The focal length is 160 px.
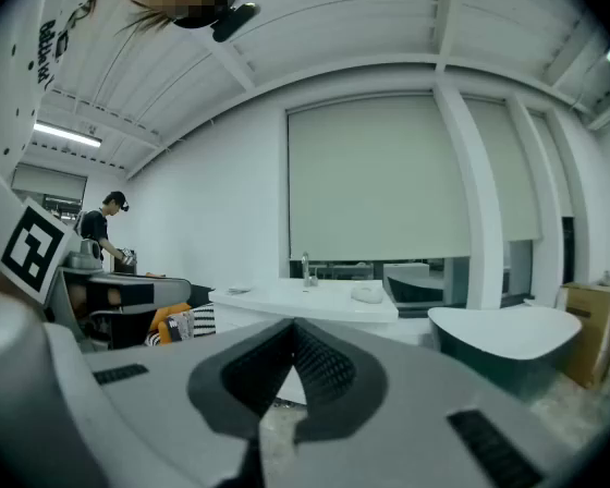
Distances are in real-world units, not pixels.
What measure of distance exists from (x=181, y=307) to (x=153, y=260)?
1625 mm

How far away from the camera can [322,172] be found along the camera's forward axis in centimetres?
135.8

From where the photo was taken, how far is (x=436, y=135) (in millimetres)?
1051

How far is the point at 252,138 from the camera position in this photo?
138.8cm

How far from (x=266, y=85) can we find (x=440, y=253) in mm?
2126

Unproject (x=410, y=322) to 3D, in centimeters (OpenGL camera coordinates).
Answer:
(85.3, -64.3, -115.6)

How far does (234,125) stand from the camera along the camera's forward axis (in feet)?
4.804

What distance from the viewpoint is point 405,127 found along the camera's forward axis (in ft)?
3.706

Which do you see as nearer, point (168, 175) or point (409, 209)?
point (409, 209)

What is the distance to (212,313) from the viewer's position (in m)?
1.251

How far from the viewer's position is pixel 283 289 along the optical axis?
1168mm

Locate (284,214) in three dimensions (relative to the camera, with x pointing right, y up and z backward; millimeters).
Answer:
(-174, 260, -1407)

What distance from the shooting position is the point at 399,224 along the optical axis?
3.872 feet

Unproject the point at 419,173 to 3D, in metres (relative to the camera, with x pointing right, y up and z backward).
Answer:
(0.929, 0.553, -1.117)

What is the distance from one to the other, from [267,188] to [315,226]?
0.516 meters

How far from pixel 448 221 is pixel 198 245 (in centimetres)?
233.0

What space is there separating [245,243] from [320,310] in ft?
3.154

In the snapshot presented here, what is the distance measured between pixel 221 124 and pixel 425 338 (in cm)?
281.4

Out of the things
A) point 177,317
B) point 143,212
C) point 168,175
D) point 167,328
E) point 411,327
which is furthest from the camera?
point 143,212

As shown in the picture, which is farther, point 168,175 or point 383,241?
point 168,175

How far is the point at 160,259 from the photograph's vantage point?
1867 millimetres

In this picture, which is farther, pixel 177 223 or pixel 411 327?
pixel 177 223

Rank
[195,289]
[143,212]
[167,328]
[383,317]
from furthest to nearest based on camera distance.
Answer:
[143,212] → [195,289] → [167,328] → [383,317]
